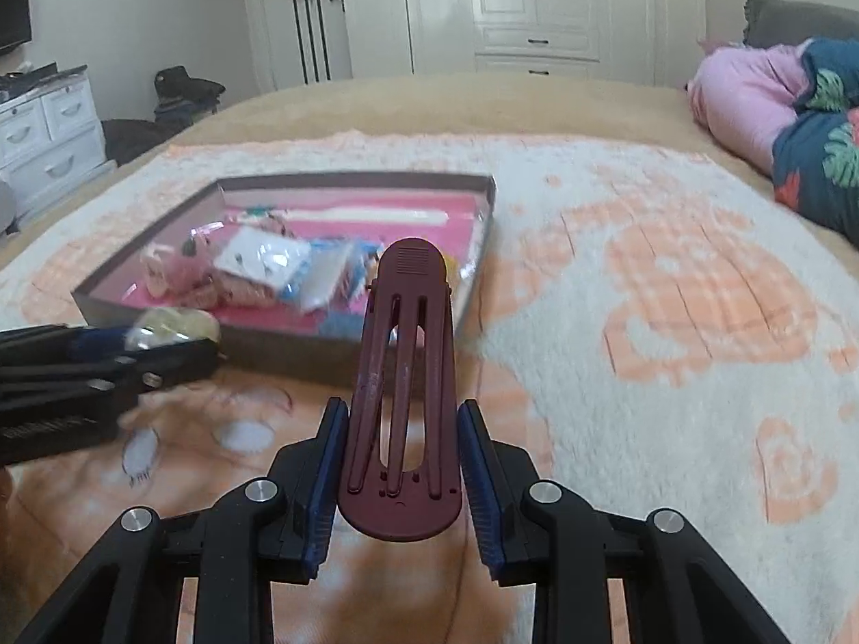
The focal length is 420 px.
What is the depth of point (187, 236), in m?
0.39
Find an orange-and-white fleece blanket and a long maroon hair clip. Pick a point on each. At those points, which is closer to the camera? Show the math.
Orange-and-white fleece blanket: pixel (680, 338), depth ≈ 21.6 cm
Long maroon hair clip: pixel (403, 365), depth ≈ 12.2 cm
Comparison: 12.2 < 21.6
Answer: long maroon hair clip
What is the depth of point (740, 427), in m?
0.15
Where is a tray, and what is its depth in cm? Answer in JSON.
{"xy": [270, 331], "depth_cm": 20.5}
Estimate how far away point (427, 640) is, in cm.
10.9
